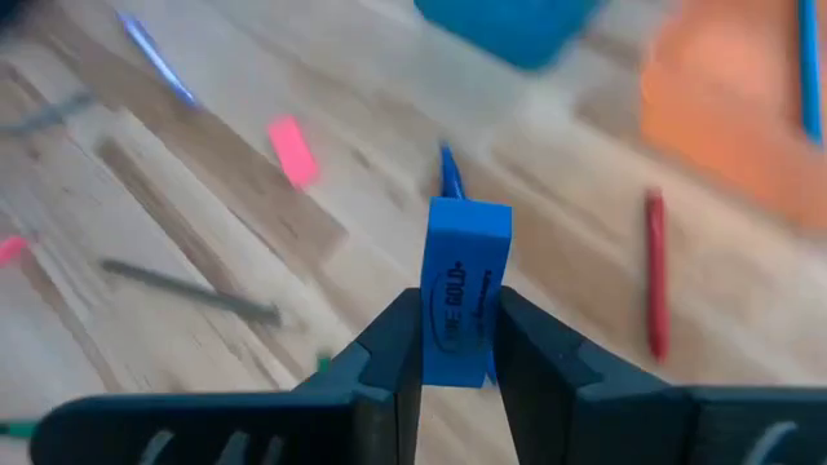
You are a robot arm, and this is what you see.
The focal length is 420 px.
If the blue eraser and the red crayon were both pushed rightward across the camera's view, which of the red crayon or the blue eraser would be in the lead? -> The red crayon
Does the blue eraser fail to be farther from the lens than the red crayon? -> Yes
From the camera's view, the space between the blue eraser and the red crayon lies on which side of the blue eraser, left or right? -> Right
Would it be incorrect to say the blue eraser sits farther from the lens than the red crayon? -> Yes
